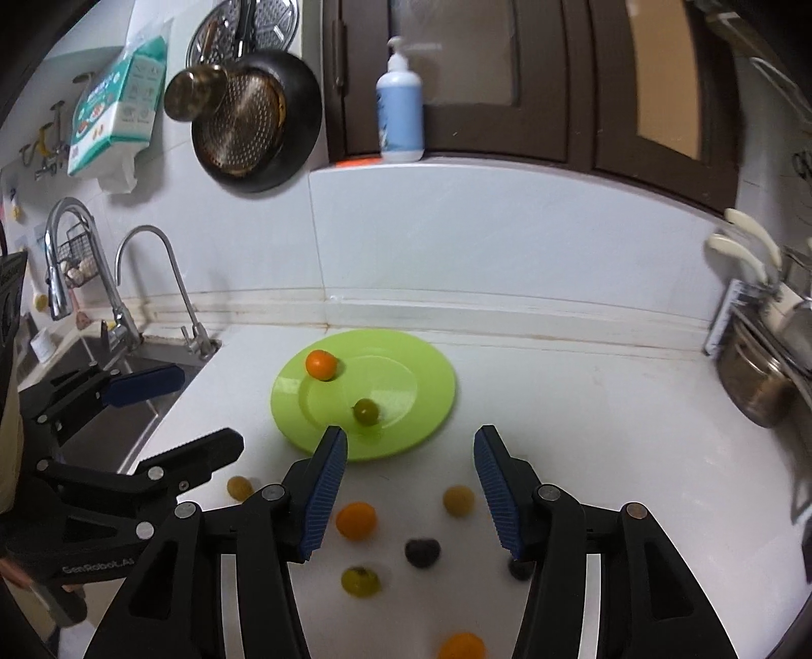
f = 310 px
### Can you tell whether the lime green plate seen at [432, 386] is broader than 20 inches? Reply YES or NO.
NO

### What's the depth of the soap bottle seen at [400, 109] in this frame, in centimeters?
Roughly 30.5 centimeters from the viewpoint.

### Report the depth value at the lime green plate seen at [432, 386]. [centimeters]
35.9 centimeters.

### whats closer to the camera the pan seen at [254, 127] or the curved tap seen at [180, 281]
It looks like the pan is nearer.

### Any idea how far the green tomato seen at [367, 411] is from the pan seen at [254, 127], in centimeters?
Estimated: 37.9 centimeters.

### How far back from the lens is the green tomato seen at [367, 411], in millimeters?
Somewhere near 315 millimeters.

